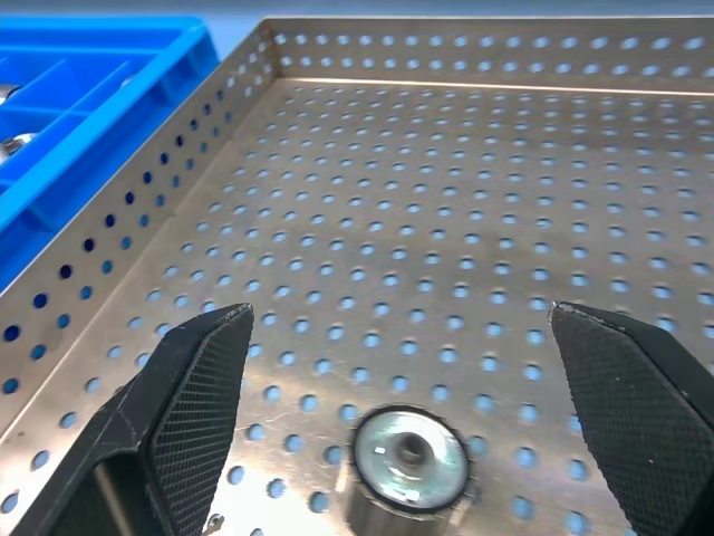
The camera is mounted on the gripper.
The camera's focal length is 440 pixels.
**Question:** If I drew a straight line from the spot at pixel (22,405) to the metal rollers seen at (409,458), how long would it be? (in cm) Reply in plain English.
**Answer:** 17.0 centimetres

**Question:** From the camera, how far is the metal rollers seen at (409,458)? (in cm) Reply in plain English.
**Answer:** I'd say 15.4 centimetres.

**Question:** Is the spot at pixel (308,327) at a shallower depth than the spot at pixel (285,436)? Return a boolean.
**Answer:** False

